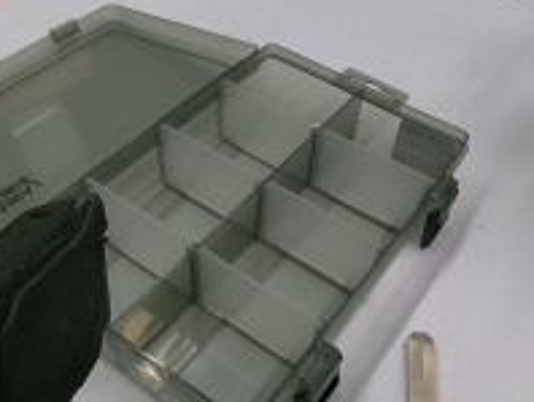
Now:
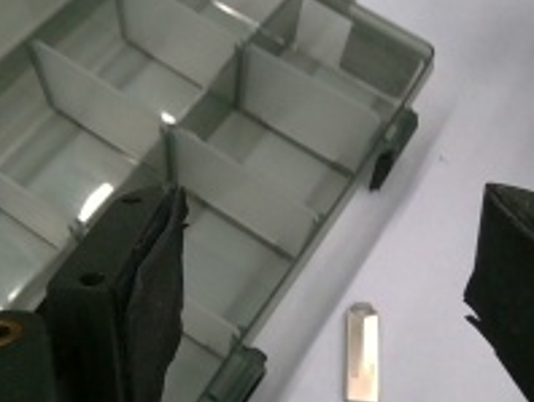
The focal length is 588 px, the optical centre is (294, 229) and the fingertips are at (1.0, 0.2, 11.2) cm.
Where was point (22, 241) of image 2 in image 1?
[133, 276]
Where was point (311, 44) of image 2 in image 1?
[367, 143]
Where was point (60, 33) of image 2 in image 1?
[179, 123]
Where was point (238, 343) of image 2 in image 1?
[319, 337]
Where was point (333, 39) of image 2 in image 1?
[385, 136]
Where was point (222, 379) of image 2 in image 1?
[304, 368]
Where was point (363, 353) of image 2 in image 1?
[424, 372]
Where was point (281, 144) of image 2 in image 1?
[347, 213]
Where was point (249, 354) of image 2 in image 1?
[327, 352]
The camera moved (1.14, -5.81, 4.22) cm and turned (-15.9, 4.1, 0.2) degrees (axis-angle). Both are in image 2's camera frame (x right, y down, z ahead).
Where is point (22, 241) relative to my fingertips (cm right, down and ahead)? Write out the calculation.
Match in image 1: (133, 276)
Lens distortion: small
With the camera's turn undone = (133, 276) rotated by (15.9, -4.1, -0.2) degrees = (83, 111)
Disparity in y = 111 - 241 = -130 px
Pixels from centre = 111 - 229 = -118 px
Depth = (focal length × move down - pixels from centre × move ahead) / disparity = (588 × (-5.81) - (-118) × 4.22) / (-130) = (-3416.28 - (-497.96)) / (-130) = -2918.32 / (-130) = 22.4 cm
Right of the camera = (x - centre x) × depth / focal length = (22 - 294) × 22.4 / 588 = -10.4 cm
Down from the camera = (y - centre y) × depth / focal length = (241 - 229) × 22.4 / 588 = 0.5 cm
Offset = (right, down, depth) - fingertips = (-10.4, 0.5, 22.4) - (1.0, 0.2, 11.2) = (-11.4, 0.3, 11.2) cm
Between the fingers? no
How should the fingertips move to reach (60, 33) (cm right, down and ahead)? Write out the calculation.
Match in image 1: (179, 123)
Lens distortion: small
With the camera's turn undone = (179, 123) rotated by (15.9, -4.1, -0.2) degrees = (120, -63)
Disparity in y = -63 - 33 = -96 px
Pixels from centre = -63 - 229 = -292 px
Depth = (focal length × move down - pixels from centre × move ahead) / disparity = (588 × (-5.81) - (-292) × 4.22) / (-96) = (-3416.28 - (-1232.24)) / (-96) = -2184.04 / (-96) = 22.8 cm
Right of the camera = (x - centre x) × depth / focal length = (60 - 294) × 22.8 / 588 = -9.1 cm
Down from the camera = (y - centre y) × depth / focal length = (33 - 229) × 22.8 / 588 = -7.6 cm
Offset = (right, down, depth) - fingertips = (-9.1, -7.6, 22.8) - (1.0, 0.2, 11.2) = (-10.1, -7.8, 11.6) cm
Between the fingers? no
